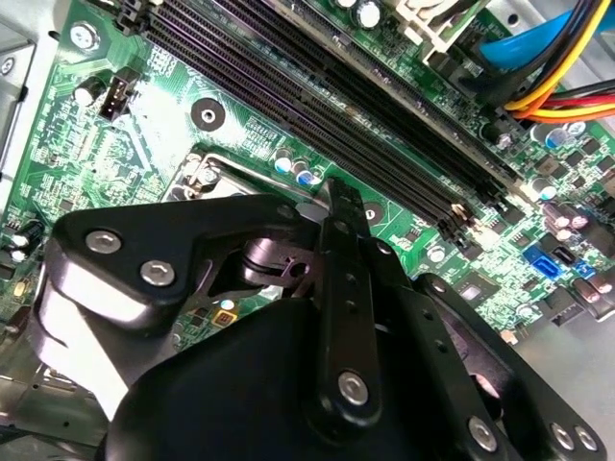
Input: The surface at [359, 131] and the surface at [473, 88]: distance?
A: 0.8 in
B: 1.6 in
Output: B
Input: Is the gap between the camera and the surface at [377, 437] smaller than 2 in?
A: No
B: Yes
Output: A
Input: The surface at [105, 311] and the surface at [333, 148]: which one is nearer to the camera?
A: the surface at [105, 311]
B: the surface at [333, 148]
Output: A
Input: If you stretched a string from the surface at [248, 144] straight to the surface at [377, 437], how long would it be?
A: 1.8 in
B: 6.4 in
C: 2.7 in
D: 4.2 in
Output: D
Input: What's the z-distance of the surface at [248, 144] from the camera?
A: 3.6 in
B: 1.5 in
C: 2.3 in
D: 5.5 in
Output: D
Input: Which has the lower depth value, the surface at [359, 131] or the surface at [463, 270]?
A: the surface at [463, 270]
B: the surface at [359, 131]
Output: B
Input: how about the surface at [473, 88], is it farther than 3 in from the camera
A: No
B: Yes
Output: B
